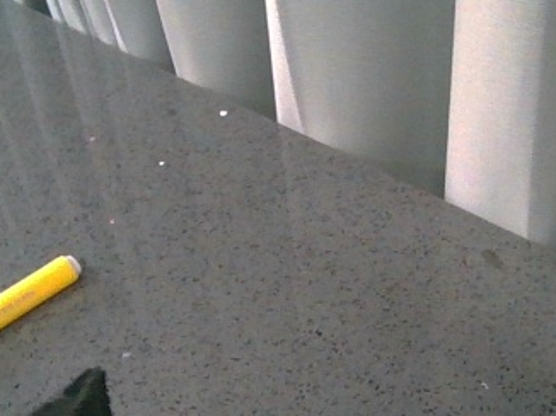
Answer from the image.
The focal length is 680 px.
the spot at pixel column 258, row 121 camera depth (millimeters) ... 497
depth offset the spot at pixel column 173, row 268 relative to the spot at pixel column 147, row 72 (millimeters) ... -200
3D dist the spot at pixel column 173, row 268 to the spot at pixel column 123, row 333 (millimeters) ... 51
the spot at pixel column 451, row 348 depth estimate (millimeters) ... 318
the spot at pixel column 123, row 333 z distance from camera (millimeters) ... 342
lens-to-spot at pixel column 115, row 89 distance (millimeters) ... 559
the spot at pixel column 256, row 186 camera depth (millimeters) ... 434
